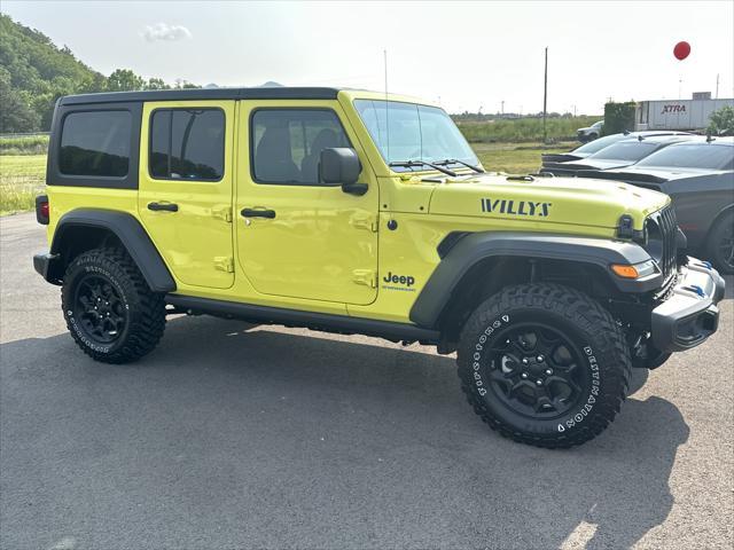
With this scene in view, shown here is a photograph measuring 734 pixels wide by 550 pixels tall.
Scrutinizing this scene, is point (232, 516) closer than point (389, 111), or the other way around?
point (232, 516)

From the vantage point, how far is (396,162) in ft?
13.3

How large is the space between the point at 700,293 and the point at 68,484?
12.1 ft

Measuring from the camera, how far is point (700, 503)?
305 centimetres

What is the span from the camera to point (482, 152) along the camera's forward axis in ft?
104

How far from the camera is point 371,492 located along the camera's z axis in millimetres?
3195

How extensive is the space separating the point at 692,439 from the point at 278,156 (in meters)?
3.03

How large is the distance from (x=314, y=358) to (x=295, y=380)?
50 cm

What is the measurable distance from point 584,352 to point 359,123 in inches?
73.8

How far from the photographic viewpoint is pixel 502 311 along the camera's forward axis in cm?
361

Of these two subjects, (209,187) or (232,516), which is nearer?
(232,516)

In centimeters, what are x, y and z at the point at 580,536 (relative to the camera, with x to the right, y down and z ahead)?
(93, 114, 283)

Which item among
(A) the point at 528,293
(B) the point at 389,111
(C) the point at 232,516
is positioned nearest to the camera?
(C) the point at 232,516

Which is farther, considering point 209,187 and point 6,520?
point 209,187

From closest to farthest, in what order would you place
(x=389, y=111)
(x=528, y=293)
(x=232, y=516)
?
(x=232, y=516)
(x=528, y=293)
(x=389, y=111)

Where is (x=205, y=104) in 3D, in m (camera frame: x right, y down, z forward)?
(-1.11, -1.17, 4.49)

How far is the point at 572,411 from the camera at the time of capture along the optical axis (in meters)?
3.55

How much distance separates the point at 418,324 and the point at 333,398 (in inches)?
35.4

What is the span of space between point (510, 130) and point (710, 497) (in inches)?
1689

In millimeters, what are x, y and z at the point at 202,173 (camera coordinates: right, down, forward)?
(-1144, -706, 4523)

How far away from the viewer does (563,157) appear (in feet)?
33.7

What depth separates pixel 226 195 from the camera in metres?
4.40

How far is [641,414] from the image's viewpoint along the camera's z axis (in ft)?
13.3
